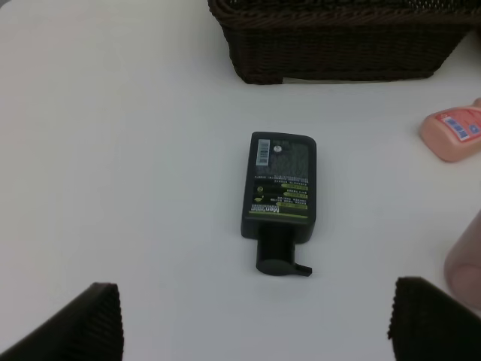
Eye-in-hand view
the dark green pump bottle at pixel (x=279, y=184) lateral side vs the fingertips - Right.
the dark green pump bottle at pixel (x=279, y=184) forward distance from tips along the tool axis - 27.0 centimeters.
